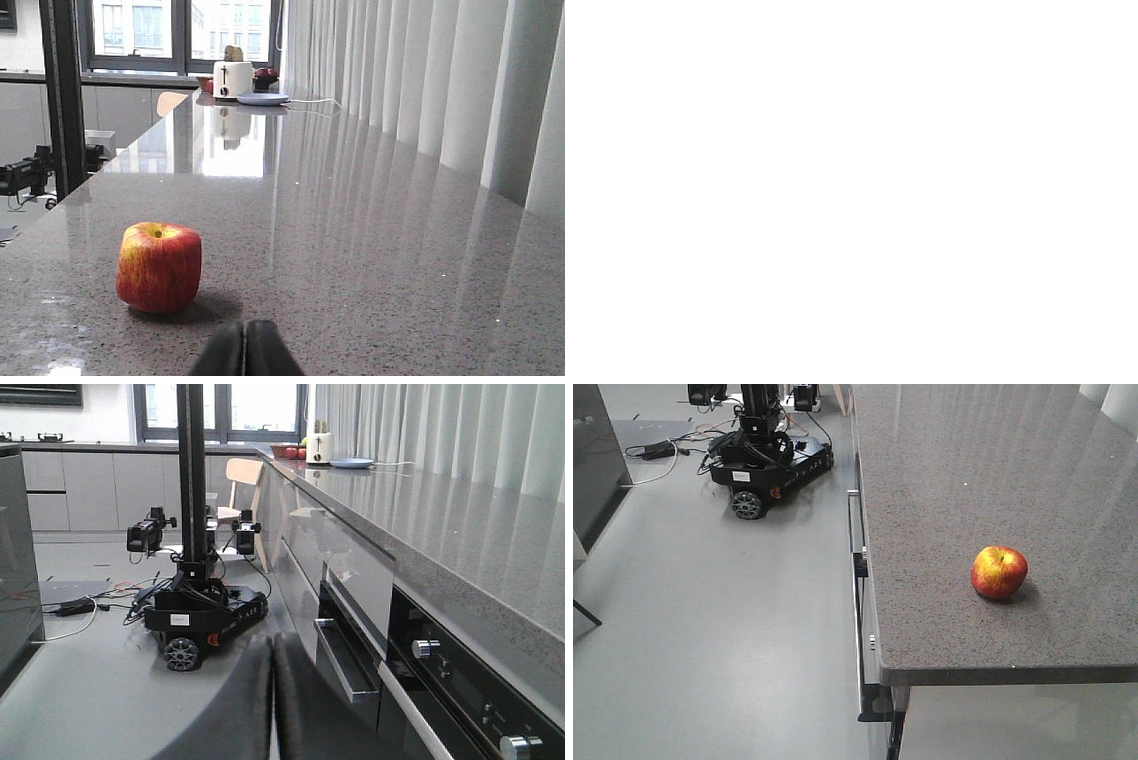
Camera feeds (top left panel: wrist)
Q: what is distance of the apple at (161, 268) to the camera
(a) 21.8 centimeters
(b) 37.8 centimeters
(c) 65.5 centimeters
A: b
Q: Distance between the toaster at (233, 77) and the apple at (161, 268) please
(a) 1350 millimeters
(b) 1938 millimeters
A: b
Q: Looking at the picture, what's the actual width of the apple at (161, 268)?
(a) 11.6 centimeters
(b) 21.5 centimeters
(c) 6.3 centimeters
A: c
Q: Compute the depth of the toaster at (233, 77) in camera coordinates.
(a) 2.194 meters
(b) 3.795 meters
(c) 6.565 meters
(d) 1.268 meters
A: a
